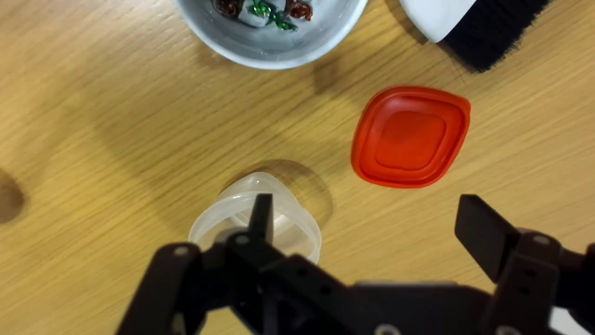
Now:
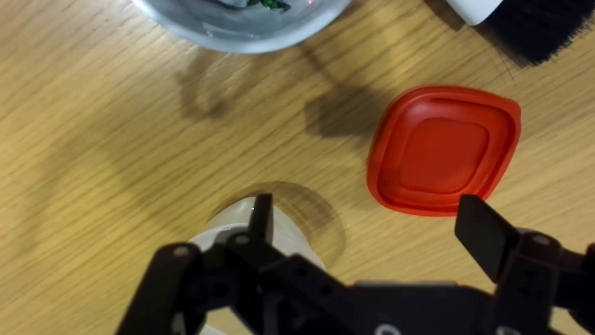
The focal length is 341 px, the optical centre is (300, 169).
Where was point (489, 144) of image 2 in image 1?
[446, 132]
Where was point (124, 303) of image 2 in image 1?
[146, 260]
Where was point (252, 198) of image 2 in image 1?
[259, 173]
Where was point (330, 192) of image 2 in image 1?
[321, 168]
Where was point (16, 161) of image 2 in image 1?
[65, 140]
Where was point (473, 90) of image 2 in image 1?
[435, 89]
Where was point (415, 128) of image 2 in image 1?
[390, 119]
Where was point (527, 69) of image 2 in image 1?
[475, 74]
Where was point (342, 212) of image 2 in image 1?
[331, 185]
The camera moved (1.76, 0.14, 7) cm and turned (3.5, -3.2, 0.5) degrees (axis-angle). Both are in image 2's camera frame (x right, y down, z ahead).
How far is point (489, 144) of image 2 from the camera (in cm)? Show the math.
Same point in image 1: (446, 132)
Lens distortion: small
Corrected for the turn = (446, 132) rotated by (-3.5, 3.2, -0.5) degrees = (468, 151)
Parallax in x = 468 - 489 = -21 px
Pixels from centre = 468 - 300 = 168 px
Depth = (focal length × move right - pixels from centre × move ahead) / parallax = (341 × 1.76 - 168 × 7) / (-21) = (600.16 - 1176) / (-21) = -575.84 / (-21) = 27.4 cm
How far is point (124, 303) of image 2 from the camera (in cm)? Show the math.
Same point in image 1: (146, 260)
Lens distortion: small
Corrected for the turn = (146, 260) rotated by (-3.5, 3.2, -0.5) degrees = (167, 282)
Parallax in x = 167 - 124 = 43 px
Pixels from centre = 167 - 300 = -133 px
Depth = (focal length × move right - pixels from centre × move ahead) / parallax = (341 × 1.76 - (-133) × 7) / 43 = (600.16 - (-931)) / 43 = 1531.16 / 43 = 35.6 cm
